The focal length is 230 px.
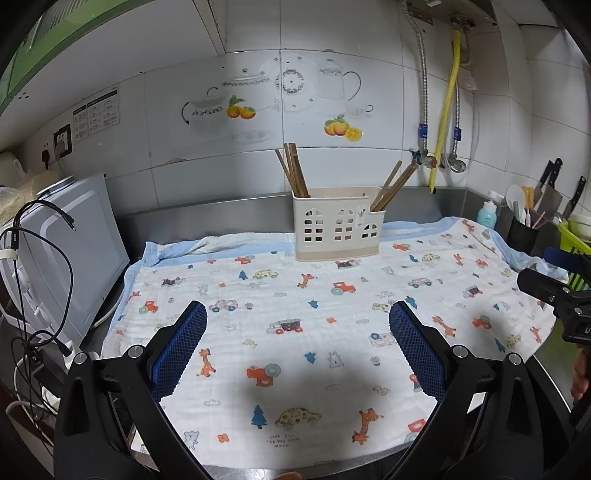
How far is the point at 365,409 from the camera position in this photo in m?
0.205

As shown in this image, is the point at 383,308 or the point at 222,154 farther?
the point at 222,154

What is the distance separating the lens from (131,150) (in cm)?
41.8

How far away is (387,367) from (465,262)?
369 millimetres

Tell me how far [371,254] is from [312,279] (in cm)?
16.2

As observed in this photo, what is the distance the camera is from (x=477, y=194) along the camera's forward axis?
0.587m

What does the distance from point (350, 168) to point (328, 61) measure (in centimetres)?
28.7

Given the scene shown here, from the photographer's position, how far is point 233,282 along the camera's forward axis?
1.394 ft

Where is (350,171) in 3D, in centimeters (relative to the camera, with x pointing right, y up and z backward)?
(13.7, 17.5, -56.3)

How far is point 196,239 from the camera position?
1.741 feet

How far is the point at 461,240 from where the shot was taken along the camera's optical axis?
0.537 m

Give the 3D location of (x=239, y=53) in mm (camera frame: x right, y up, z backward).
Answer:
(-130, 416, -374)

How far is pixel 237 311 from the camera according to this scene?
360mm

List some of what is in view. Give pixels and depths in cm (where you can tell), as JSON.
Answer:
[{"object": "cream utensil holder", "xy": [337, 229], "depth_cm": 45.7}, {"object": "cartoon-print cloth", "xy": [296, 332], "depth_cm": 32.1}, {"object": "white appliance", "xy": [70, 255]}]

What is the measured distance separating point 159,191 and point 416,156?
2.301 ft

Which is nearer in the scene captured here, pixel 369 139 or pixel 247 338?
pixel 247 338

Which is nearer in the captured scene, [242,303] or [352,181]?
[242,303]

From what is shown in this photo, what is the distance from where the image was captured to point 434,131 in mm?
539
